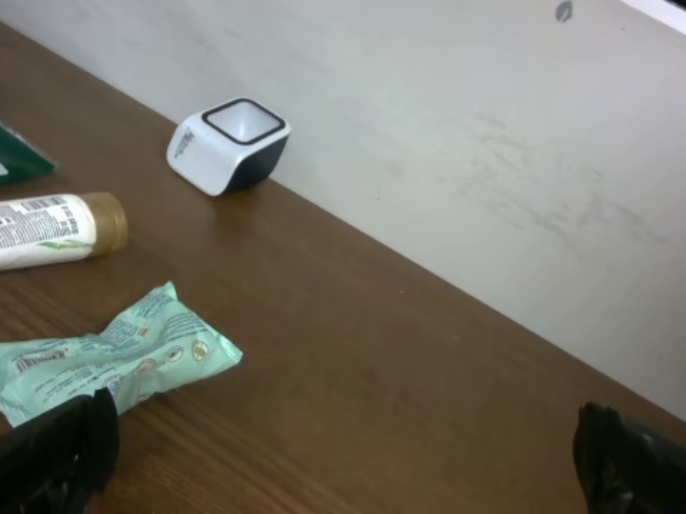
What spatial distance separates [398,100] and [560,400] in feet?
1.30

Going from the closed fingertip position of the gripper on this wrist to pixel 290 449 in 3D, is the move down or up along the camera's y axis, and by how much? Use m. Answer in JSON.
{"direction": "down", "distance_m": 0.090}

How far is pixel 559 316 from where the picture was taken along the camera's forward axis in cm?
62.1

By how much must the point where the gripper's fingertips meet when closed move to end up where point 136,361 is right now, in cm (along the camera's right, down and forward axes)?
(-11.1, 2.3, 15.7)

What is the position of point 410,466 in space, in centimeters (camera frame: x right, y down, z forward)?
(4.9, 15.1, 33.5)

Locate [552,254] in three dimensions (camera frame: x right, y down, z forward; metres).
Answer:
(0.266, -0.003, 0.593)

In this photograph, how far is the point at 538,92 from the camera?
52.9 cm

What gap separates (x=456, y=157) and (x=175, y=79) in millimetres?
401

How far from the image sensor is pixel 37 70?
0.59 meters

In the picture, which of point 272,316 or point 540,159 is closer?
point 272,316

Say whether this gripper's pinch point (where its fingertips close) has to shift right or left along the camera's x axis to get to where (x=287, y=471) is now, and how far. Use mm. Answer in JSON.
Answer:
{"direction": "left", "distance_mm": 32}

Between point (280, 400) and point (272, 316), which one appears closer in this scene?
point (280, 400)

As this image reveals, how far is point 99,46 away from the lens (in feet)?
2.14

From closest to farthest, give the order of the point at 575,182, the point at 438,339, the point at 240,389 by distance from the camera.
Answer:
the point at 240,389 < the point at 438,339 < the point at 575,182

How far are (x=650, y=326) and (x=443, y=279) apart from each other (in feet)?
0.87

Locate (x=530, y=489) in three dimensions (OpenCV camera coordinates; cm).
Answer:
(15.1, 18.7, 37.4)

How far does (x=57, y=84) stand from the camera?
0.58m

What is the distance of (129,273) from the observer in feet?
1.20

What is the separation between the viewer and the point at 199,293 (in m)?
0.38

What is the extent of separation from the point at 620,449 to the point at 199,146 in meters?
0.51

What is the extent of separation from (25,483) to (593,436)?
9.9 cm

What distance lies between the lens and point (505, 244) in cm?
60.4

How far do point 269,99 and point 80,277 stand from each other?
371mm

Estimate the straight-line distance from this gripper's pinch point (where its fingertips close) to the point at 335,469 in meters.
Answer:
0.23

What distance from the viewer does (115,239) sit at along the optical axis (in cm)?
34.6

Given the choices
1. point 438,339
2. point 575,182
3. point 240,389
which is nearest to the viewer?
point 240,389

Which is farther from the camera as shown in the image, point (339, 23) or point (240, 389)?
point (339, 23)
